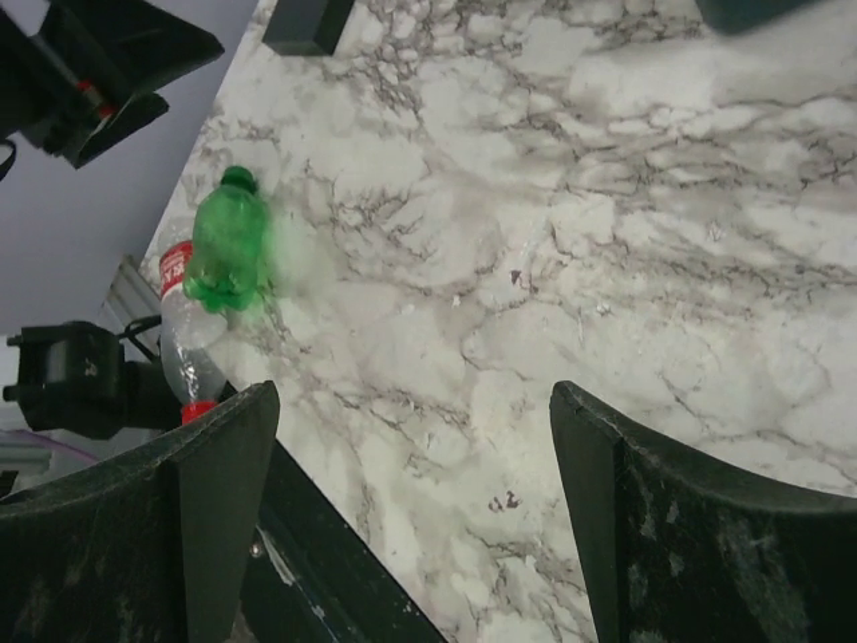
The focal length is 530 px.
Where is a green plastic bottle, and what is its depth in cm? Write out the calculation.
Pixel: (224, 273)
Endpoints: (193, 233), (266, 247)
Size in the image = sqrt((266 - 193)^2 + (247 - 233)^2) = 74 px
Real size: about 6.6 cm
Distance = focal length * real size / size in the image = 530 * 6.6 / 74 = 47.3 cm
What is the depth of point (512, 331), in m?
0.326
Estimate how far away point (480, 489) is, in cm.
31.6
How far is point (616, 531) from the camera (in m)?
0.095
